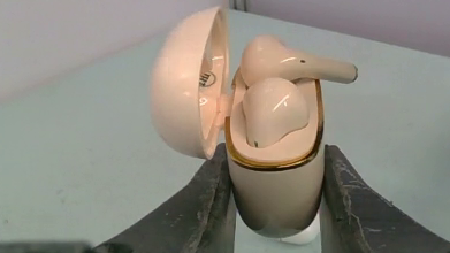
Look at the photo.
> How wide does the hand have to open to take the white earbud seen at (x=275, y=106) in cm?
1.4
> Length of the straight line joining the white earbud seen at (x=275, y=106) and the charging case seen at (x=195, y=93) in cm?
1.8
